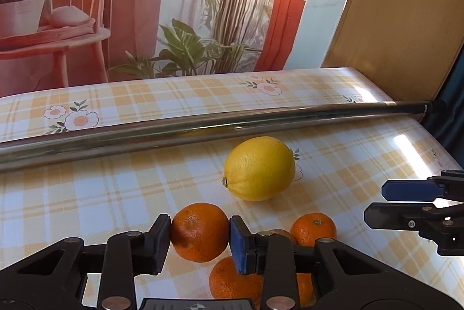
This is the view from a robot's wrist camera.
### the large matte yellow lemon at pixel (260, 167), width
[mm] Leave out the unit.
60

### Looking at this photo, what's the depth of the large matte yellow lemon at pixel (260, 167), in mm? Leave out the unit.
215

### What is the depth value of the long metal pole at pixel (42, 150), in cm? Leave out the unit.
22.0

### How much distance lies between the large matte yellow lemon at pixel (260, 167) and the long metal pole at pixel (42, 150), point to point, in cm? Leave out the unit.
18.6

